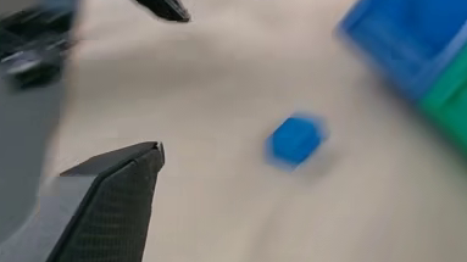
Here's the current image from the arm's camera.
What does the small blue studded plastic brick at (298,137) measure across?
=> Around 2.5cm.
Quick one: the small blue studded plastic brick at (298,137) or the blue block at (423,7), which is farther out from the camera?
=> The blue block.
Looking at this picture, how long is the small blue studded plastic brick at (298,137)?
=> Around 3.6cm.
